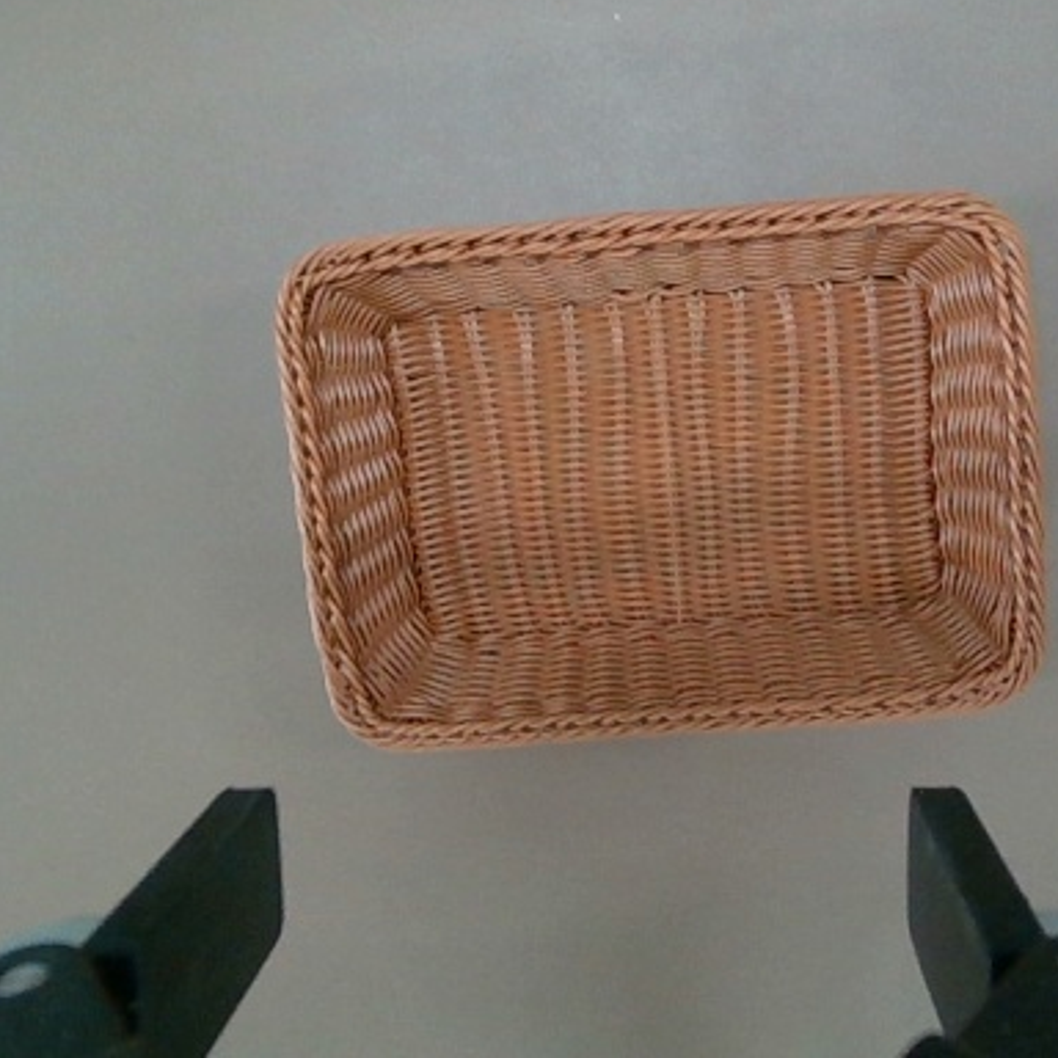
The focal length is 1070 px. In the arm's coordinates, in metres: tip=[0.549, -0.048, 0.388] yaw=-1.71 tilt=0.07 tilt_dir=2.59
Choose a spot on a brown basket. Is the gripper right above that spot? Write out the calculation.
Brown basket: at (651, 472)
Where the gripper would land: (666, 415)
Gap right in the image ~ -0.008 m
Gap up in the image ~ -0.029 m
Image right, in the arm's axes = (cos(yaw), sin(yaw)) = (cos(-1.71), sin(-1.71)) = (-0.139, -0.990)
Image up, in the arm's axes = (-sin(yaw), cos(yaw)) = (0.990, -0.139)
Move = gap right * image right + gap up * image up = -0.008 * (-0.139, -0.990) + (-0.029) * (0.990, -0.139) = (-0.028, 0.012) m
Goal = tip + move = (0.549, -0.048) + (-0.028, 0.012) = (0.521, -0.036) m
Length of the move = sqrt((-0.028)**2 + 0.012**2) = 0.030 m
Lined up (within 0.02 m)? 0.030 >= 0.02, so no
